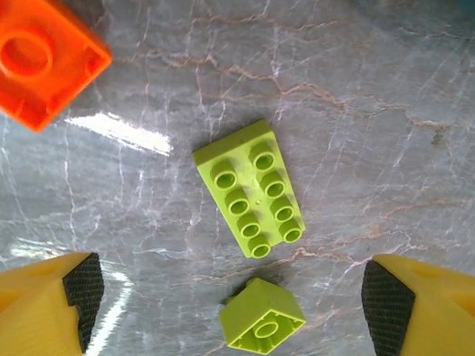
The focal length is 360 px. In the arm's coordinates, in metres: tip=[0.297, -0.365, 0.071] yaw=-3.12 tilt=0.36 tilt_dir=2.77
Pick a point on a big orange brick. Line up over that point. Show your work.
Big orange brick: at (13, 32)
Spot straight below the gripper: (184, 152)
Offset right in the picture ≈ -0.041 m
Offset up in the picture ≈ 0.055 m
Picture right, in the arm's axes = (cos(yaw), sin(yaw)) = (cos(-3.12), sin(-3.12)) = (-1.000, -0.022)
Picture up, in the arm's axes = (-sin(yaw), cos(yaw)) = (0.022, -1.000)
Move = offset right * picture right + offset up * picture up = -0.041 * (-1.000, -0.022) + 0.055 * (0.022, -1.000) = (0.042, -0.054) m
Target = tip + move = (0.297, -0.365) + (0.042, -0.054) = (0.339, -0.419) m
Length of the move = sqrt(0.042^2 + (-0.054)^2) = 0.068 m
Already lined up (within 0.02 m)? 0.068 >= 0.02, so no
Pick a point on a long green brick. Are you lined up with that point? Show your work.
Long green brick: at (248, 188)
Spot straight below the gripper: (184, 152)
Offset right in the picture ≈ 0.023 m
Offset up in the picture ≈ -0.017 m
Picture right, in the arm's axes = (cos(yaw), sin(yaw)) = (cos(-3.12), sin(-3.12)) = (-1.000, -0.022)
Picture up, in the arm's axes = (-sin(yaw), cos(yaw)) = (0.022, -1.000)
Move = offset right * picture right + offset up * picture up = 0.023 * (-1.000, -0.022) + (-0.017) * (0.022, -1.000) = (-0.023, 0.016) m
Target = tip + move = (0.297, -0.365) + (-0.023, 0.016) = (0.274, -0.349) m
Length of the move = sqrt((-0.023)^2 + 0.016^2) = 0.028 m
Lined up (within 0.02 m)? 0.028 >= 0.02, so no
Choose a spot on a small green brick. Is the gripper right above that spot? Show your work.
Small green brick: at (261, 316)
Spot straight below the gripper: (184, 152)
Offset right in the picture ≈ 0.024 m
Offset up in the picture ≈ -0.090 m
Picture right, in the arm's axes = (cos(yaw), sin(yaw)) = (cos(-3.12), sin(-3.12)) = (-1.000, -0.022)
Picture up, in the arm's axes = (-sin(yaw), cos(yaw)) = (0.022, -1.000)
Move = offset right * picture right + offset up * picture up = 0.024 * (-1.000, -0.022) + (-0.090) * (0.022, -1.000) = (-0.026, 0.089) m
Target = tip + move = (0.297, -0.365) + (-0.026, 0.089) = (0.271, -0.276) m
Length of the move = sqrt((-0.026)^2 + 0.089^2) = 0.093 m
Lined up (within 0.02 m)? 0.093 >= 0.02, so no
